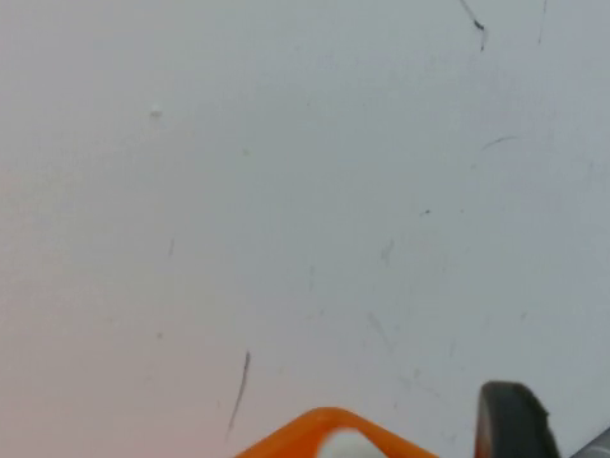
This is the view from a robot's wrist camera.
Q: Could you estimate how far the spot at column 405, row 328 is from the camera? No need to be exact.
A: 31 cm.
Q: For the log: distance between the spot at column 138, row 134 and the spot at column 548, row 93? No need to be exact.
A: 20 cm.
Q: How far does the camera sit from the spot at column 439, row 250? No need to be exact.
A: 31 cm.
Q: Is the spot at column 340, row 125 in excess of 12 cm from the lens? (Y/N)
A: Y.
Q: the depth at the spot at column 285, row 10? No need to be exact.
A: 23 cm.
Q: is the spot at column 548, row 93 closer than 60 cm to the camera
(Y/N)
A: Y.
